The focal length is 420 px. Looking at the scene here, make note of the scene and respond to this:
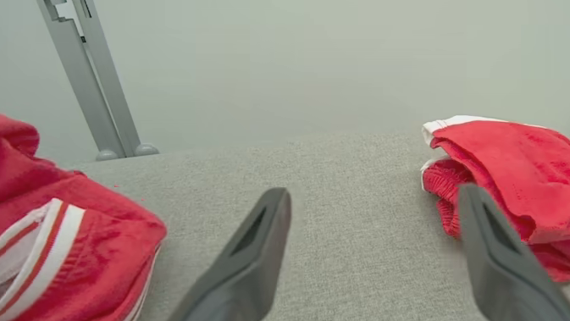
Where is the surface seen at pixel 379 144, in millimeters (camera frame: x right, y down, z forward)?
(100, -17, 435)

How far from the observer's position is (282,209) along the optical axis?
0.104 m

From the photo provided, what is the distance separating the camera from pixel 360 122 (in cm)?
81.3

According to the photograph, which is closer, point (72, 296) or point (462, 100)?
point (72, 296)

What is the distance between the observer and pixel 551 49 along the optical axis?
2.520 feet

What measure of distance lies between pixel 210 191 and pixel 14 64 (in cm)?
53.6

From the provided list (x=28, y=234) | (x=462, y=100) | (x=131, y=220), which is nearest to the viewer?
(x=28, y=234)

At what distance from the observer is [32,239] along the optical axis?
225 millimetres

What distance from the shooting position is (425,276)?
260mm

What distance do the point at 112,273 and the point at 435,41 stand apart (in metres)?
0.693

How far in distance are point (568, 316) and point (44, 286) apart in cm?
22.8

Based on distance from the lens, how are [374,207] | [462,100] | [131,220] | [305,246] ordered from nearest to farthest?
[131,220] → [305,246] → [374,207] → [462,100]

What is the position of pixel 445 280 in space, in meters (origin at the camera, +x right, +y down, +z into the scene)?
(0.102, 0.077, 0.254)

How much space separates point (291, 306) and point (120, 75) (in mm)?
611

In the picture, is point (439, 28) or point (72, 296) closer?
point (72, 296)

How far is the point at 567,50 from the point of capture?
30.34 inches

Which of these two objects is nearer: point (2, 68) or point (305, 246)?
point (305, 246)

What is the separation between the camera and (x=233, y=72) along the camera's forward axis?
29.89 inches

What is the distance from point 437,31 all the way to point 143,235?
0.664 meters

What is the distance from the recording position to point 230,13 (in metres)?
0.712

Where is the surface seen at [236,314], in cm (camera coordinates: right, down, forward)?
(-0.8, 2.8, 7.7)

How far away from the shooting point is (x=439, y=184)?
0.290 meters

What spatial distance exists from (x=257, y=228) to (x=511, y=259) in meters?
0.055
